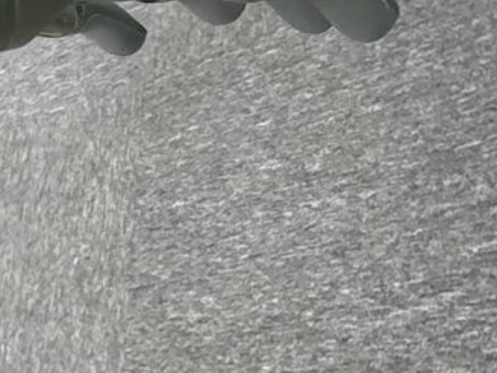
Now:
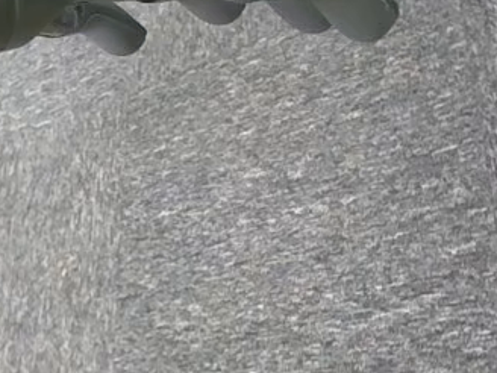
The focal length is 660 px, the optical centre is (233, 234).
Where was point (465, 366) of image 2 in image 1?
[485, 366]
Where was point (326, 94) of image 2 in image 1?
[346, 86]
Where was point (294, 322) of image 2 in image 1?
[309, 317]
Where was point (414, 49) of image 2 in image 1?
[438, 41]
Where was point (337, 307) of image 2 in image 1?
[353, 303]
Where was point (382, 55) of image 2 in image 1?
[404, 47]
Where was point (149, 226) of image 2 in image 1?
[163, 216]
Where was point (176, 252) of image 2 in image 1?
[190, 243]
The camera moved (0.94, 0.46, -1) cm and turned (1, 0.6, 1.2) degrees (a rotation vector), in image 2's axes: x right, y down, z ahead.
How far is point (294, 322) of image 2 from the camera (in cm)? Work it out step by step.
Same point in image 1: (309, 317)
Lens distortion: small
Without the rotation = (309, 317) rotated by (-1, -0.6, -1.2) degrees = (304, 327)
Parallax in x = 304 - 294 = 10 px
Pixels from centre = 304 - 233 = 71 px
Depth = (focal length * move right - pixels from centre * move ahead) / parallax = (660 * 0.94 - 71 * (-1)) / 10 = (620.4 - (-71)) / 10 = 691.4 / 10 = 69.1 cm
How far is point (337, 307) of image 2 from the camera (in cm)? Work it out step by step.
Same point in image 1: (353, 303)
Lens distortion: small
Without the rotation = (353, 303) rotated by (-1, -0.6, -1.2) degrees = (348, 312)
Parallax in x = 348 - 337 = 11 px
Pixels from centre = 348 - 233 = 115 px
Depth = (focal length * move right - pixels from centre * move ahead) / parallax = (660 * 0.94 - 115 * (-1)) / 11 = (620.4 - (-115)) / 11 = 735.4 / 11 = 66.9 cm
